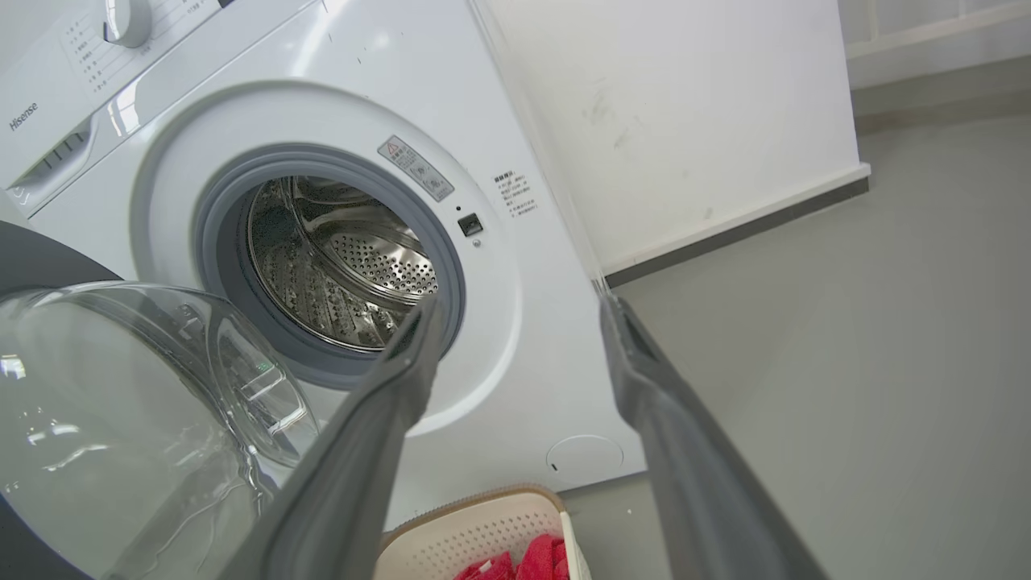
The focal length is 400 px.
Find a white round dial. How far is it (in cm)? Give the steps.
Location: (123, 31)
Opposite edges: (101, 23), (151, 23)
Size in pixels = 151 − 101 = 50 px
Physical size ≈ 4.4 cm
Depth = focal length × physical size ÷ size in pixels = 400 × 4.4 ÷ 50 = 35.2 cm
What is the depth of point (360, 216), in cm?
84.8
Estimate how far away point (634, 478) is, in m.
0.635
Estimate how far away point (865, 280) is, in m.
0.738
